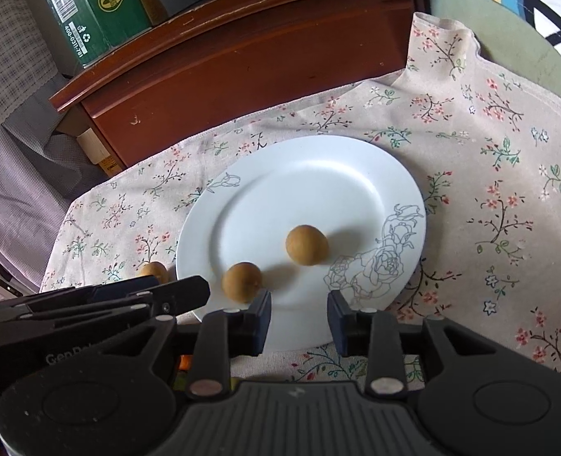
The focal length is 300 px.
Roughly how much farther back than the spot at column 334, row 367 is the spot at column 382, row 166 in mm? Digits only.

71

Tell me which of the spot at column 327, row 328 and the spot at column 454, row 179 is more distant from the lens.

spot at column 454, row 179

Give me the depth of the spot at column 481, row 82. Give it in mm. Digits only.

203

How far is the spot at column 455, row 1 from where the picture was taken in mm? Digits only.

209

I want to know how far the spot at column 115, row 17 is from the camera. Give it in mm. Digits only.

237

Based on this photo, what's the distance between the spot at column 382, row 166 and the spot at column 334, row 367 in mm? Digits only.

164

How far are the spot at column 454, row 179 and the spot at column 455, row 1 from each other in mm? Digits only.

191

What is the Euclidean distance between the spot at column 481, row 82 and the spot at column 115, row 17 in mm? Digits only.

369

